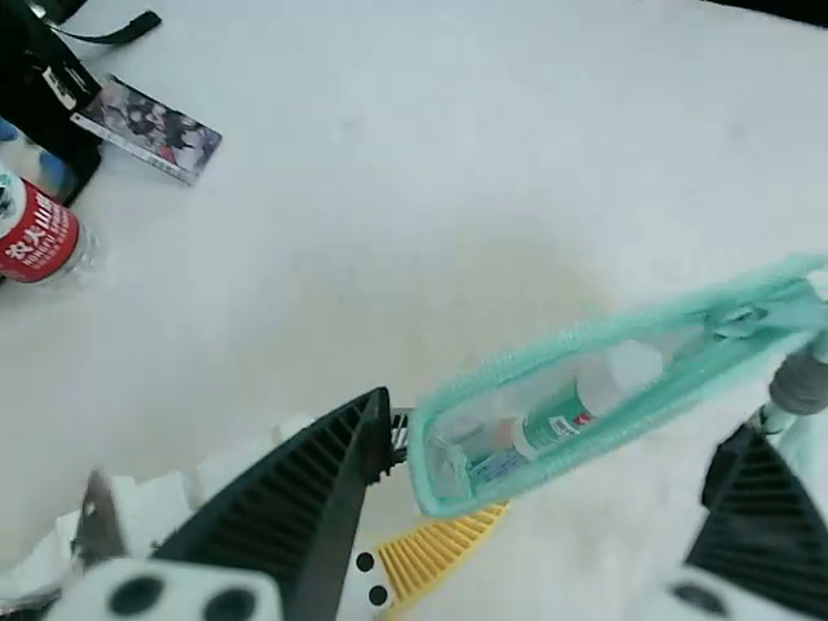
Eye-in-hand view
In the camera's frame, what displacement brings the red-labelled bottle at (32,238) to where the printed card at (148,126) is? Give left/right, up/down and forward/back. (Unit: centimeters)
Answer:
4.4 cm to the right, 9.5 cm up, 6.8 cm forward
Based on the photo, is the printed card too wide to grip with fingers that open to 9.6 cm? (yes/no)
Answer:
No
